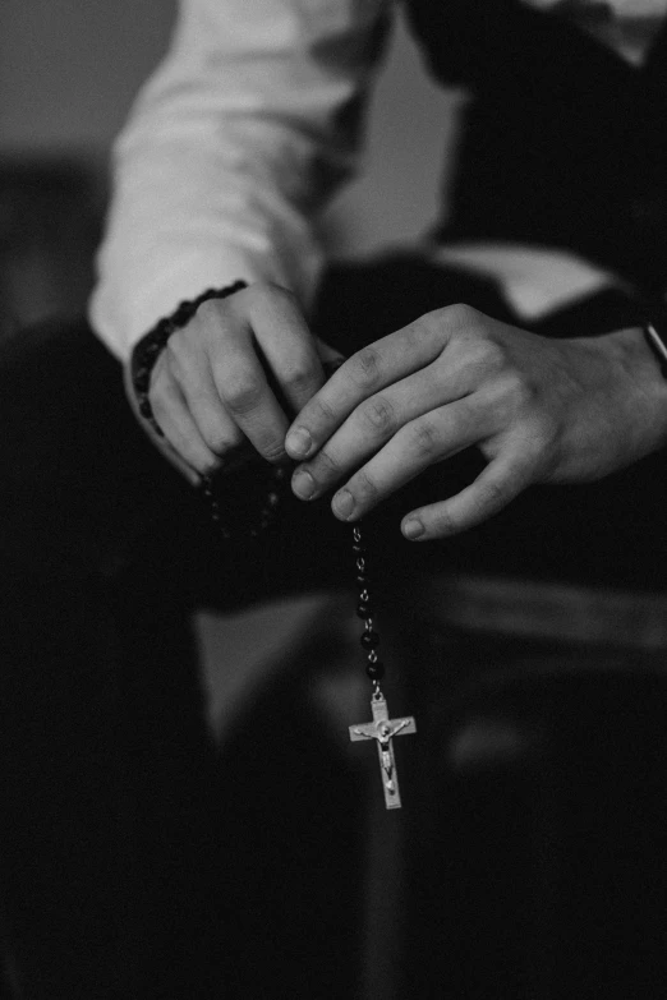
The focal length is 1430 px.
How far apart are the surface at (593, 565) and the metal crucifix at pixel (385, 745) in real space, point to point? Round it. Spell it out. Fifteen centimetres.
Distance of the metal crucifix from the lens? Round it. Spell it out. Fifty-two centimetres.
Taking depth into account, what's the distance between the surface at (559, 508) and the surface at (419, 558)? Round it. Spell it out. Six centimetres.
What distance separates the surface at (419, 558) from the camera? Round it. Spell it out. Sixty-three centimetres.
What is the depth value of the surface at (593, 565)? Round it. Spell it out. Sixty-two centimetres.
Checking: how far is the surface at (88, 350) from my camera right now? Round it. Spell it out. Sixty-five centimetres.
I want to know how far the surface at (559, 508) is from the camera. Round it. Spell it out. Sixty-one centimetres.
